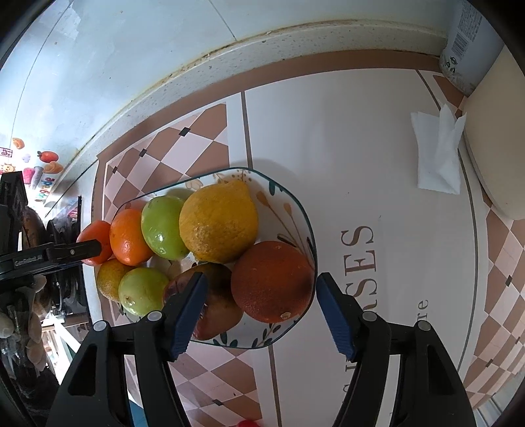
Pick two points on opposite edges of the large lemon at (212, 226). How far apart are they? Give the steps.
Physical size ~ 5.9 cm
Edge pixels: (183, 242), (255, 205)
Size in pixels = sqrt((255 - 183)**2 + (242 - 205)**2) = 81 px
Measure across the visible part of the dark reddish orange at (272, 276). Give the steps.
Physical size ~ 5.4 cm
Edge pixels: (272, 240), (272, 324)
Size in pixels = 324 - 240 = 84 px
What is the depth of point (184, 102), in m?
0.23
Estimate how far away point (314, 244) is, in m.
0.14
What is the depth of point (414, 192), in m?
0.14
